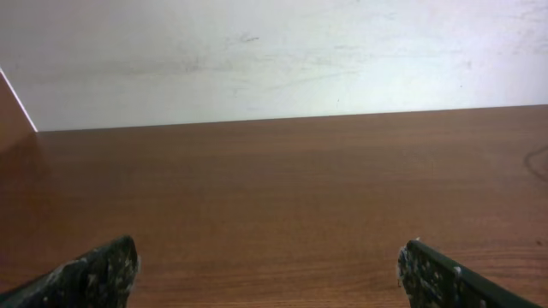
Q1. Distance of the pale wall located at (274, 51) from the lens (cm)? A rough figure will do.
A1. Around 56cm.

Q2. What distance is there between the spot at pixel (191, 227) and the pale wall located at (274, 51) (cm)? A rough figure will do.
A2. Around 38cm.

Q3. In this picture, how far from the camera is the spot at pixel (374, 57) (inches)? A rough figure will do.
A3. Around 22in.

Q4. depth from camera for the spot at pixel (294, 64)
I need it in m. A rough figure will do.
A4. Around 0.57m.

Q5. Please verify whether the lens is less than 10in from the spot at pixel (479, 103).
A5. No.

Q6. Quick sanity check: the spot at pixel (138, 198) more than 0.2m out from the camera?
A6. Yes.

